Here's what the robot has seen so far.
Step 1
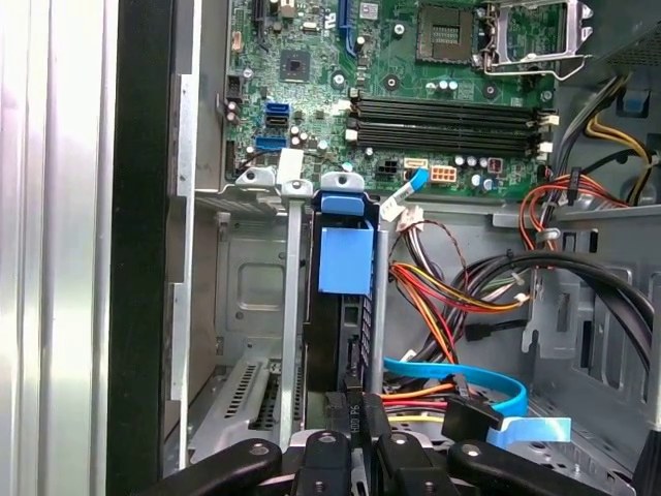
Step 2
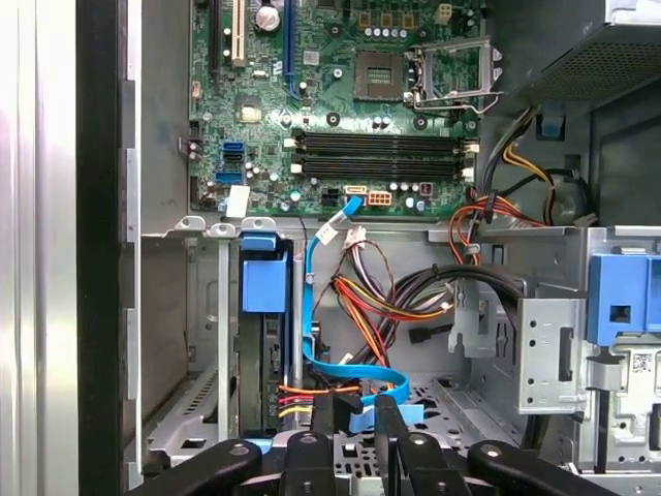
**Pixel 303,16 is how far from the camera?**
34.0 cm

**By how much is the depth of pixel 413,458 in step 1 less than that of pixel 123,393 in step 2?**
9.4 cm

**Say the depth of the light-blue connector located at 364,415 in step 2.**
16.0 cm

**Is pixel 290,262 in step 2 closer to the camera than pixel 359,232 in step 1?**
No

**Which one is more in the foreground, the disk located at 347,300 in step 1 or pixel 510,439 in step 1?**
Pixel 510,439 in step 1

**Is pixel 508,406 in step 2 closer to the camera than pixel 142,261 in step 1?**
No

